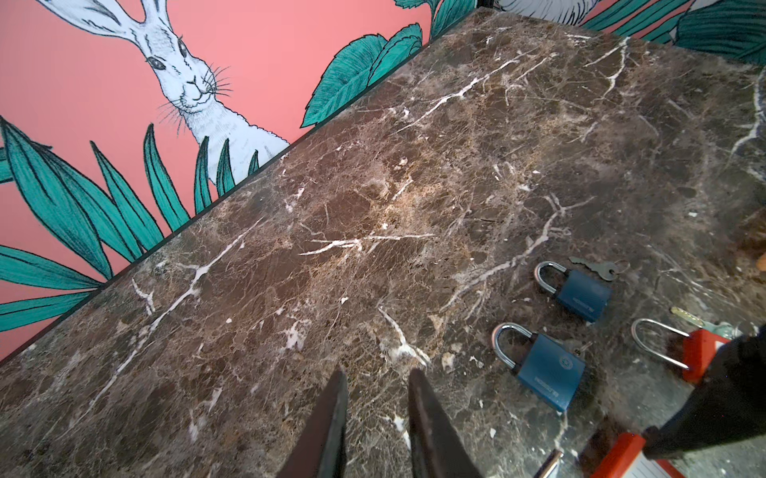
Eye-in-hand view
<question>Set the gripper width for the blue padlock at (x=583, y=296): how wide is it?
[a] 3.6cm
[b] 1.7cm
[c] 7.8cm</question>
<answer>a</answer>
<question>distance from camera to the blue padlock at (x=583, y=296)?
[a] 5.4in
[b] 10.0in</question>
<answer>b</answer>
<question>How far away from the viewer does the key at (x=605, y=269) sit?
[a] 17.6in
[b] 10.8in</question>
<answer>b</answer>
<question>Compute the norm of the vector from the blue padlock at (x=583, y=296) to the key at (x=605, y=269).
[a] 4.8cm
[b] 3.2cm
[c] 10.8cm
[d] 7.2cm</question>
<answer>a</answer>
